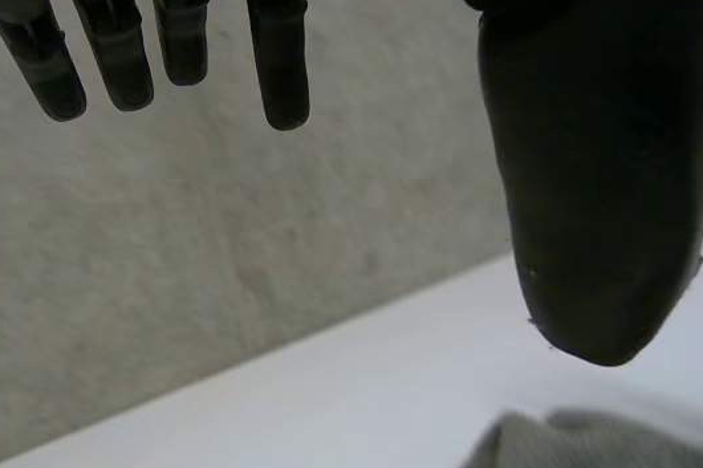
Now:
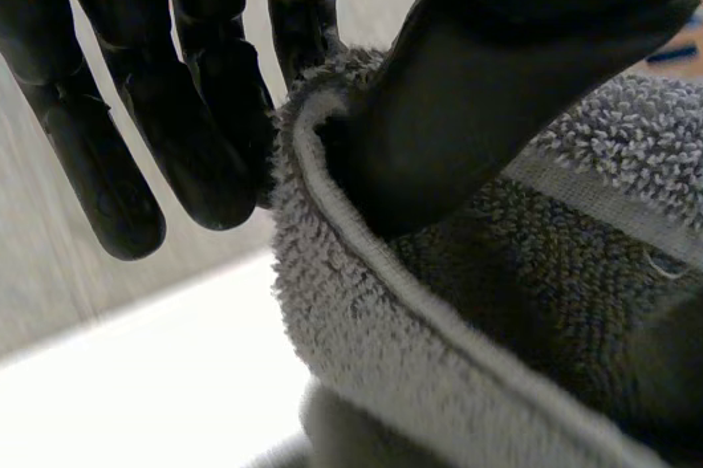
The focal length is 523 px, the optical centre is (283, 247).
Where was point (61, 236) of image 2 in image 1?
[234, 287]
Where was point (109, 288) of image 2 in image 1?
[267, 329]
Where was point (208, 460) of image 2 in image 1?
out of view
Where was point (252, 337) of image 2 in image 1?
[391, 393]
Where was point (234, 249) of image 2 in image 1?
[371, 298]
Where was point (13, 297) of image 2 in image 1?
[196, 335]
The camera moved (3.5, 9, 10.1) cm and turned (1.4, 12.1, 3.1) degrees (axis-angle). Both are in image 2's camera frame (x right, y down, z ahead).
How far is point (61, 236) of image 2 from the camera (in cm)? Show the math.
Same point in image 1: (234, 287)
Lens distortion: small
Without the rotation = (234, 287) rotated by (-1.4, -12.1, -3.1) degrees = (121, 308)
Parallax in y = 308 − 236 = 72 px
Pixels from centre = 308 − 247 = 61 px
Depth = (focal length × move down − pixels from centre × move ahead) ÷ parallax = (523 × 9 − 61 × 10.1) ÷ 72 = (4707 − 616.1) ÷ 72 = 4090.9 ÷ 72 = 56.8 cm
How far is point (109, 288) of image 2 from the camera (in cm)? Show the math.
Same point in image 1: (267, 329)
Lens distortion: small
Without the rotation = (267, 329) rotated by (-1.4, -12.1, -3.1) degrees = (159, 349)
Parallax in y = 349 − 288 = 61 px
Pixels from centre = 349 − 247 = 102 px
Depth = (focal length × move down − pixels from centre × move ahead) ÷ parallax = (523 × 9 − 102 × 10.1) ÷ 61 = (4707 − 1030.2) ÷ 61 = 3676.8 ÷ 61 = 60.3 cm
